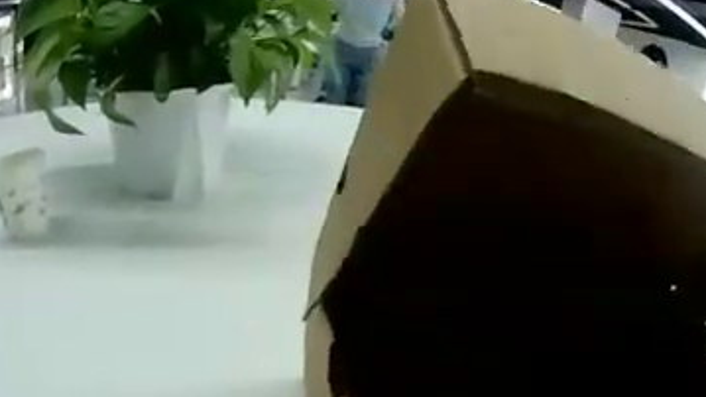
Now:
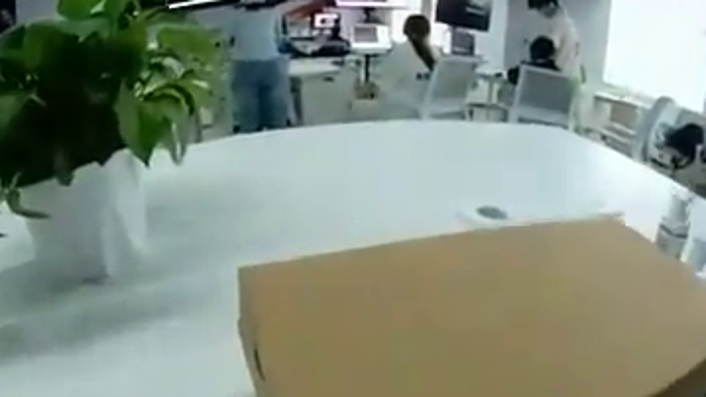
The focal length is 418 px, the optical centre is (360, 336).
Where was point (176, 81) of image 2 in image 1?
[286, 36]
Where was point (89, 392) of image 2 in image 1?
[131, 295]
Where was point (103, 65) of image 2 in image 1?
[224, 2]
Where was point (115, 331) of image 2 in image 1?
[169, 248]
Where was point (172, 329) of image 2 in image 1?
[225, 260]
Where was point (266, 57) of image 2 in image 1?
[365, 41]
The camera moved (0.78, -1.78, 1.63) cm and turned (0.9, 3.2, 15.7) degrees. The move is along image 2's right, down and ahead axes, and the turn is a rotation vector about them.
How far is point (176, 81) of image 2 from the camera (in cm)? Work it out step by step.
Same point in image 1: (286, 36)
Lens distortion: too large to triangulate
Estimated depth: about 35.5 cm
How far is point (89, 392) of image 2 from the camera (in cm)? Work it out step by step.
Same point in image 1: (131, 295)
Lens distortion: too large to triangulate
Estimated depth: about 26.7 cm
